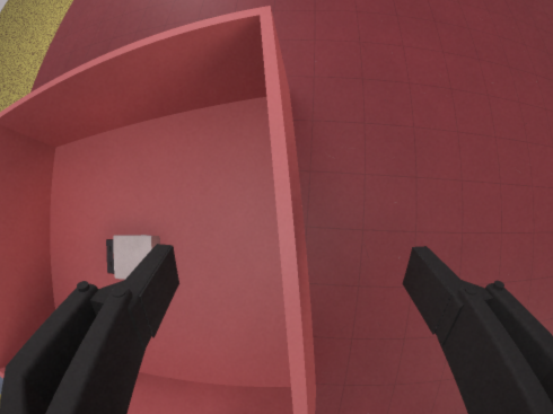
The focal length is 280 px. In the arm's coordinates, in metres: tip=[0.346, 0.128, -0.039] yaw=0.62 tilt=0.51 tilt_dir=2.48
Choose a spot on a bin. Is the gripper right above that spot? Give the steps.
Bin: at (184, 185)
Where the gripper would land: (302, 259)
Offset right in the image ~ -0.084 m
Offset up in the image ~ 0.048 m
Image right, in the arm's axes = (cos(yaw), sin(yaw)) = (cos(0.62), sin(0.62)) = (0.814, 0.581)
Image up, in the arm's axes = (-sin(yaw), cos(yaw)) = (-0.581, 0.814)
Move = offset right * image right + offset up * image up = -0.084 * (0.814, 0.581) + 0.048 * (-0.581, 0.814) = (-0.096, -0.010) m
Target = tip + move = (0.346, 0.128) + (-0.096, -0.010) = (0.250, 0.118) m
Distance to move = sqrt((-0.096)**2 + (-0.010)**2) = 0.097 m
Lined up (within 0.02 m)? 0.097 >= 0.02, so no
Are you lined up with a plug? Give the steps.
Plug: at (128, 253)
Where the gripper would land: (302, 259)
Offset right in the image ~ -0.121 m
Offset up in the image ~ -0.003 m
Image right, in the arm's axes = (cos(yaw), sin(yaw)) = (cos(0.62), sin(0.62)) = (0.814, 0.581)
Image up, in the arm's axes = (-sin(yaw), cos(yaw)) = (-0.581, 0.814)
Move = offset right * image right + offset up * image up = -0.121 * (0.814, 0.581) + (-0.003) * (-0.581, 0.814) = (-0.097, -0.073) m
Target = tip + move = (0.346, 0.128) + (-0.097, -0.073) = (0.249, 0.055) m
Distance to move = sqrt((-0.097)**2 + (-0.073)**2) = 0.121 m
Lined up (within 0.02 m)? 0.121 >= 0.02, so no
